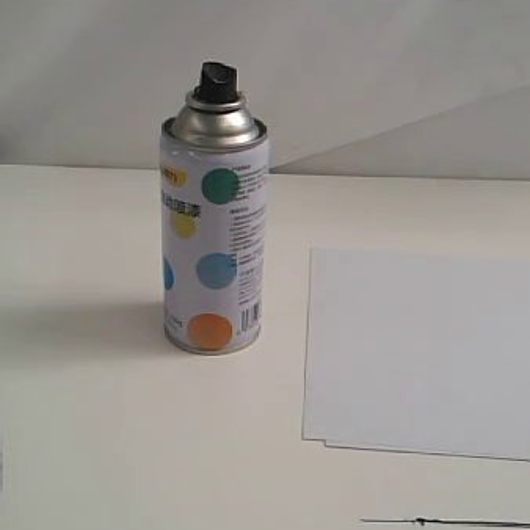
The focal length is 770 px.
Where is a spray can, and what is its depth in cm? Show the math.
Position in the image: (215, 226)
Endpoints: (214, 61), (214, 355)
Size in pixels = 355 - 61 = 294 px
True size ≈ 16.9 cm
Depth = focal length × true size / size in pixels = 770 × 16.9 / 294 = 44.3 cm
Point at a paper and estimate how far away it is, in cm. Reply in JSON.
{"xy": [527, 348], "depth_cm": 47.9}
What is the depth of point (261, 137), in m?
0.415
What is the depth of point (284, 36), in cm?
63.5
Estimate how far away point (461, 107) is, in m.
0.673
